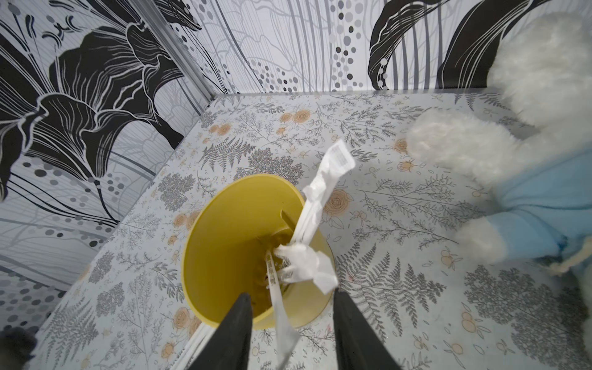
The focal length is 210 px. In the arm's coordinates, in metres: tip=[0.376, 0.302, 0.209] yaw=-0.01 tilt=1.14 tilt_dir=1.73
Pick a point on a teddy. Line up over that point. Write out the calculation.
Teddy: at (535, 172)
Where the gripper would land: (350, 334)
Offset right in the image ~ 0.199 m
Offset up in the image ~ 0.111 m
Image right, in the arm's axes = (cos(yaw), sin(yaw)) = (cos(-0.01), sin(-0.01)) = (1.000, -0.010)
Image up, in the arm's axes = (-sin(yaw), cos(yaw)) = (0.010, 1.000)
Move = offset right * image right + offset up * image up = 0.199 * (1.000, -0.010) + 0.111 * (0.010, 1.000) = (0.200, 0.109) m
New position = tip + move = (0.376, 0.302) + (0.200, 0.109) = (0.576, 0.411) m
Length of the move = sqrt(0.200**2 + 0.109**2) = 0.228 m
Already lined up (within 0.02 m)? 0.228 >= 0.02, so no
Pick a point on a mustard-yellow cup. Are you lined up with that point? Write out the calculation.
Mustard-yellow cup: at (239, 217)
Where the gripper would land: (350, 334)
Offset right in the image ~ -0.089 m
Offset up in the image ~ 0.093 m
Image right, in the arm's axes = (cos(yaw), sin(yaw)) = (cos(-0.01), sin(-0.01)) = (1.000, -0.010)
Image up, in the arm's axes = (-sin(yaw), cos(yaw)) = (0.010, 1.000)
Move = offset right * image right + offset up * image up = -0.089 * (1.000, -0.010) + 0.093 * (0.010, 1.000) = (-0.088, 0.094) m
New position = tip + move = (0.376, 0.302) + (-0.088, 0.094) = (0.288, 0.396) m
Length of the move = sqrt((-0.088)**2 + 0.094**2) = 0.129 m
Lined up (within 0.02 m)? 0.129 >= 0.02, so no
